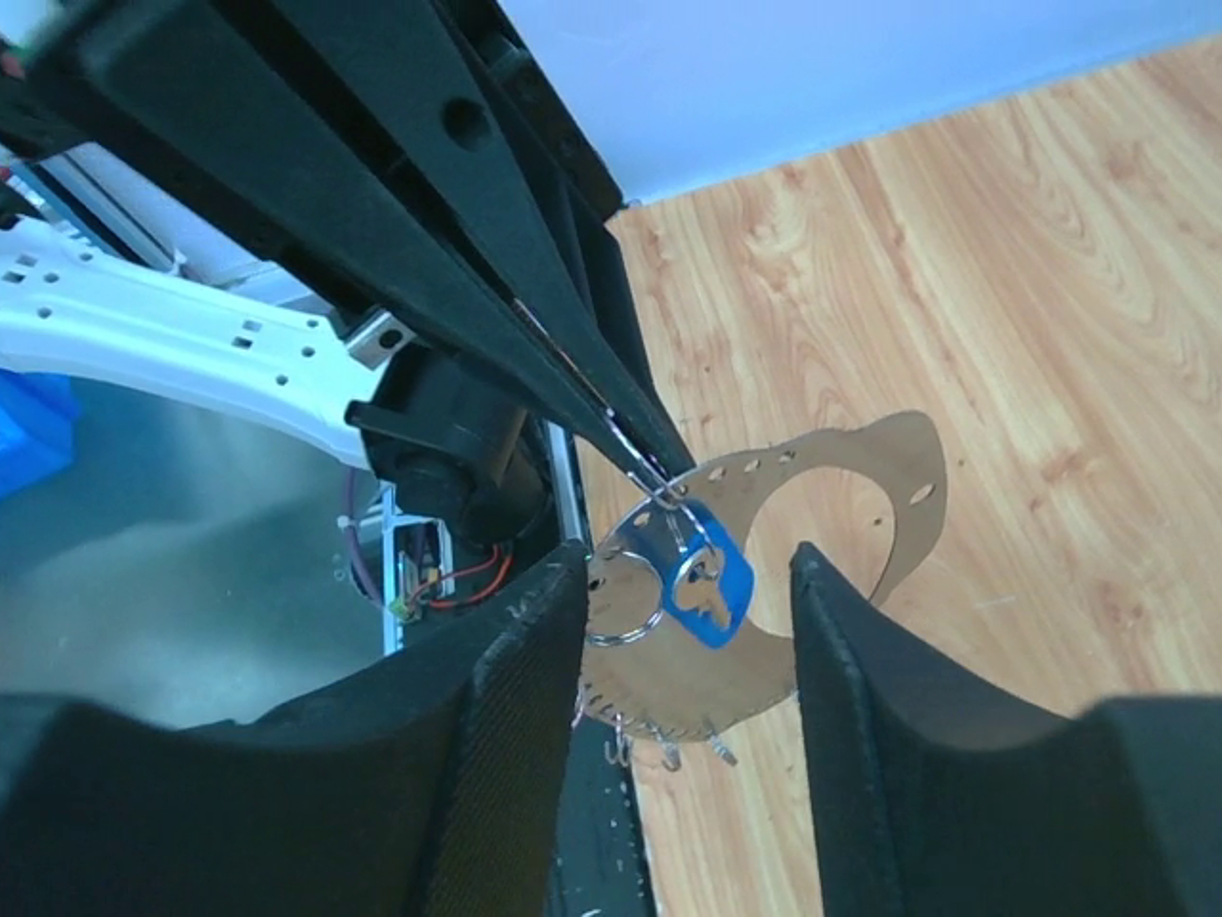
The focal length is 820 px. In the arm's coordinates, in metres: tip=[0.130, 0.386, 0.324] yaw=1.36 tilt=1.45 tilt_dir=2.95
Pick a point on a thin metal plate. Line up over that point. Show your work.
Thin metal plate: pixel (674, 688)
Going straight down, the gripper lands at: (719, 640)
Gap right in the picture ~ -0.013 m
Gap up in the picture ~ -0.007 m
Picture right, in the arm's axes = (cos(yaw), sin(yaw)) = (cos(1.36), sin(1.36)) = (0.209, 0.978)
Picture up, in the arm's axes = (-sin(yaw), cos(yaw)) = (-0.978, 0.209)
Move = gap right * picture right + gap up * picture up = -0.013 * (0.209, 0.978) + (-0.007) * (-0.978, 0.209) = (0.004, -0.014) m
Goal = tip + move = (0.130, 0.386) + (0.004, -0.014) = (0.134, 0.372) m
Length of the move = sqrt(0.004**2 + (-0.014)**2) = 0.015 m
Lined up to begin with (within 0.02 m)? 0.015 < 0.02, so yes
